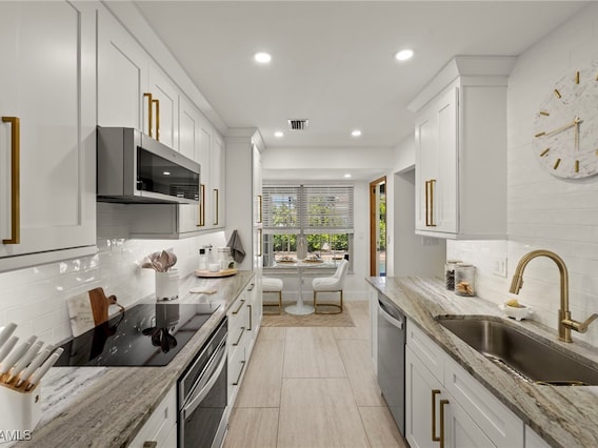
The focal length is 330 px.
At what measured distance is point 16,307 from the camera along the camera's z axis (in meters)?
1.23

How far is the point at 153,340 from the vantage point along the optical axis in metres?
1.55

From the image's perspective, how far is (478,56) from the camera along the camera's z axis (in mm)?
2048

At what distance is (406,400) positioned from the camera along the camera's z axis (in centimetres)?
204

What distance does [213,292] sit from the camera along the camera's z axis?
2.49 m

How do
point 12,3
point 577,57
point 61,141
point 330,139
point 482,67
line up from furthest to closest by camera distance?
point 330,139, point 482,67, point 577,57, point 61,141, point 12,3

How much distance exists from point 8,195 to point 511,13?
2.19 meters

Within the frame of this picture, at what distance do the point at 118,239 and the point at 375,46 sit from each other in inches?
75.8

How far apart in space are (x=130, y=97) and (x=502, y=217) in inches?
90.1

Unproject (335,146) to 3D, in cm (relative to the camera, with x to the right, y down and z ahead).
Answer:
(50, -107, 455)

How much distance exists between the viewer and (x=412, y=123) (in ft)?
11.4

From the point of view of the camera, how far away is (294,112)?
3095 mm

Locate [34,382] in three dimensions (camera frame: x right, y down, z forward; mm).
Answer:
(-708, 423, 868)

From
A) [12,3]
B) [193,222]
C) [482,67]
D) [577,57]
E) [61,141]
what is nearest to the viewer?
[12,3]

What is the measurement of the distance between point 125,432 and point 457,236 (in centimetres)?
203

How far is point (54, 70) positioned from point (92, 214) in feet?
1.64

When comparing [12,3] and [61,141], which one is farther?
[61,141]

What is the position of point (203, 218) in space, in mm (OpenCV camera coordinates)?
(-793, -49, 2711)

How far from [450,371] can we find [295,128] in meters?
2.80

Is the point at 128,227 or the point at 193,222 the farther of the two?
the point at 193,222

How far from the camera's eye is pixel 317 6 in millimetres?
1565

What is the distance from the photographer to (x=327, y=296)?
18.8 ft

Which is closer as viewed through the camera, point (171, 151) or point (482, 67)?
point (171, 151)
